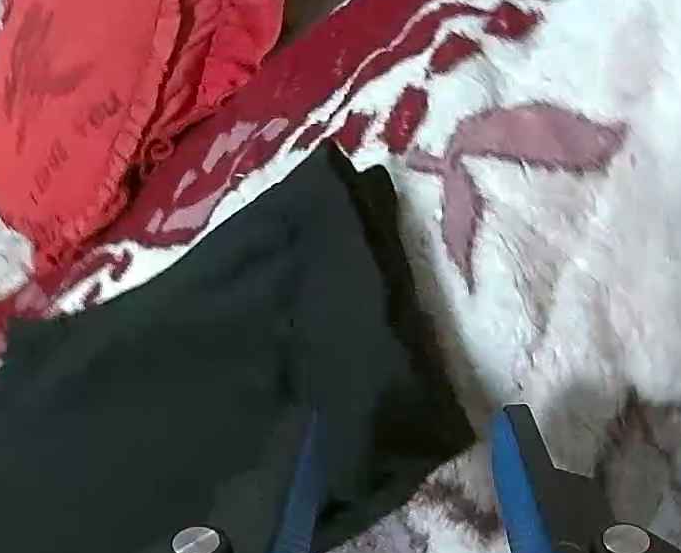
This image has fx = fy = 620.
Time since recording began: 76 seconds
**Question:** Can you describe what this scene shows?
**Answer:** A piece of dark cloth lies on a fluffy white blanket or rug with dark red and pinkish patterns. A red item with a ruffled edge and some writing on it is at the upper left. Two gripper jaws with blue inner sides reach in from the bottom.

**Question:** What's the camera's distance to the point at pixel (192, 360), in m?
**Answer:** about 0.231 m

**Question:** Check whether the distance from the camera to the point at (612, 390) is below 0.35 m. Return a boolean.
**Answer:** true

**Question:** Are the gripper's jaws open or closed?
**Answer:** Open

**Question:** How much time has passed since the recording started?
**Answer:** 76 seconds

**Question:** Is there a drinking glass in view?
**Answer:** No

